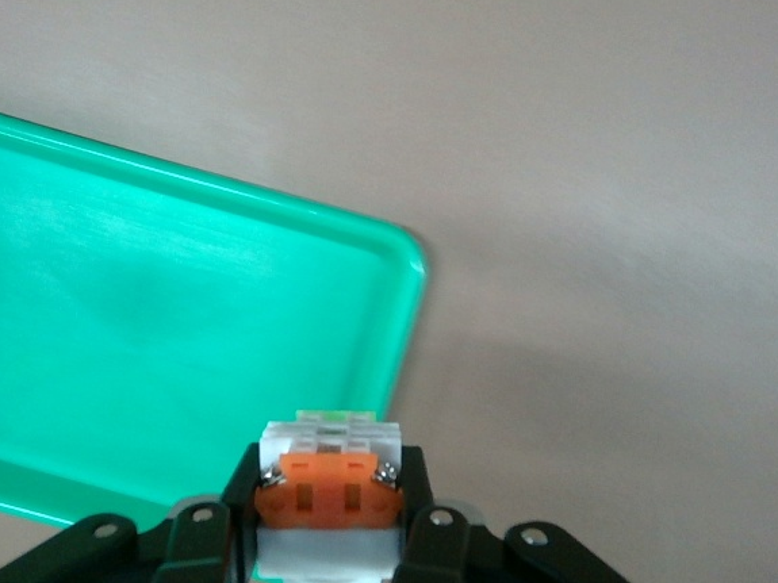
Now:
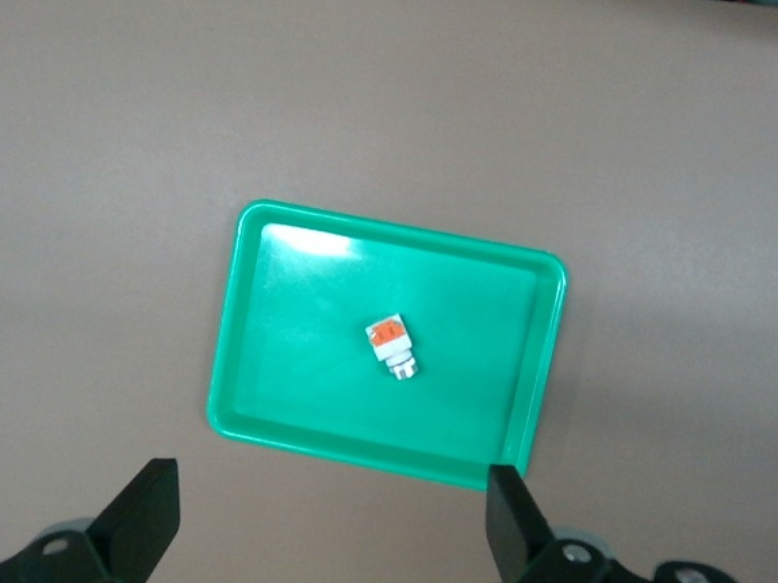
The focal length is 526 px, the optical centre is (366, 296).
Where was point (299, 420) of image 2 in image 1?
[2, 450]
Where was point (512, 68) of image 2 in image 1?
out of view
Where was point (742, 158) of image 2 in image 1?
[736, 87]
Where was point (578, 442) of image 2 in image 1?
hidden
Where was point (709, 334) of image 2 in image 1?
[642, 372]
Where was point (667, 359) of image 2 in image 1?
[573, 404]
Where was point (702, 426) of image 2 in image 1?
[613, 505]
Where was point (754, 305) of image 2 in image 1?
[717, 332]
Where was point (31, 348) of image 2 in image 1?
out of view
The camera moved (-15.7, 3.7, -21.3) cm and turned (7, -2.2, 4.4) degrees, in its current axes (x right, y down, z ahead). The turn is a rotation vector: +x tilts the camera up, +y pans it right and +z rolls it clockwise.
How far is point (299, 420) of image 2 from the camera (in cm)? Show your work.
Same point in image 1: (2, 450)
Lens distortion: small
Without the rotation = (2, 450) rotated by (-7, 2.2, -4.4) degrees = (30, 546)
Shift in x = 30 - 299 = -269 px
Pixels from centre = 30 - 366 = -336 px
Depth = (focal length * move right - pixels from centre * move ahead) / shift = (526 * (-15.7) - (-336) * (-21.3)) / (-269) = (-8258.2 - 7156.8) / (-269) = -15415 / (-269) = 57.3 cm
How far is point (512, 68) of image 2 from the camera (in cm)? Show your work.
Same point in image 1: out of view, so can't triangulate
Depth by eye: about 52.9 cm
